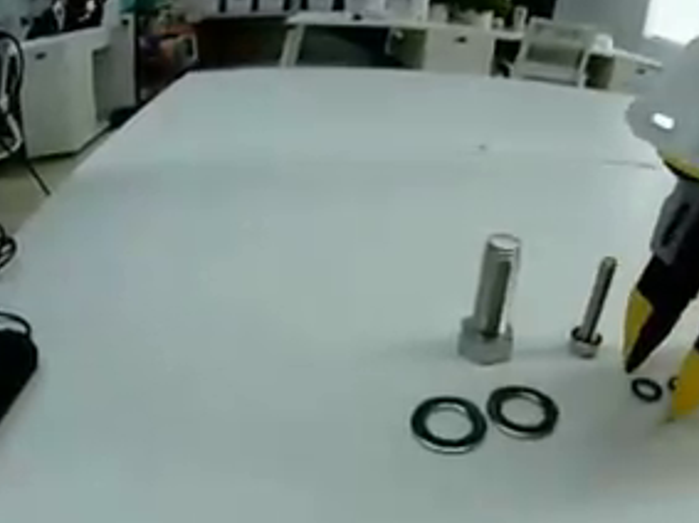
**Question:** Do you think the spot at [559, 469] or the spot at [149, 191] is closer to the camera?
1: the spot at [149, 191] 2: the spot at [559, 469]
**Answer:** 2

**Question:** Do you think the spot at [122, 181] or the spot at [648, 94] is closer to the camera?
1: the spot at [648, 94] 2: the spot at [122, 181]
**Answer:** 1

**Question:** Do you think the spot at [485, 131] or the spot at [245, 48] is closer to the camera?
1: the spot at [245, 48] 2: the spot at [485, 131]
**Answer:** 2

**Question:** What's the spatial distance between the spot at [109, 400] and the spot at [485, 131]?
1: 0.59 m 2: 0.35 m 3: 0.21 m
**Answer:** 1

